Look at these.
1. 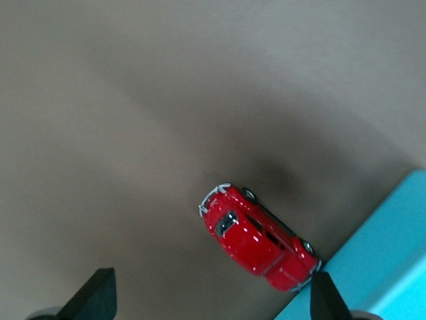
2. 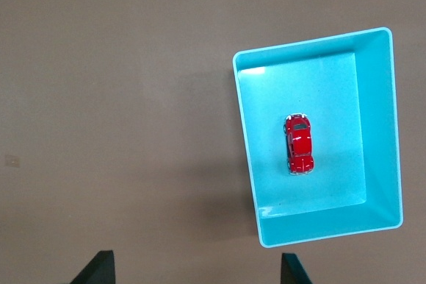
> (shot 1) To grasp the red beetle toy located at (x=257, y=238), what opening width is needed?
Just about 49 mm.
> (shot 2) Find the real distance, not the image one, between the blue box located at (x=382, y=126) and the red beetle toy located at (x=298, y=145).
I'd say 141 mm.
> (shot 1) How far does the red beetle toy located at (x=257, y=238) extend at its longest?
It's 110 mm long.
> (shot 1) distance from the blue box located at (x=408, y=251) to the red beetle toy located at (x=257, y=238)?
Roughly 106 mm in a straight line.
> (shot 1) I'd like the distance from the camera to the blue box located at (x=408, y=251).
200 mm from the camera.
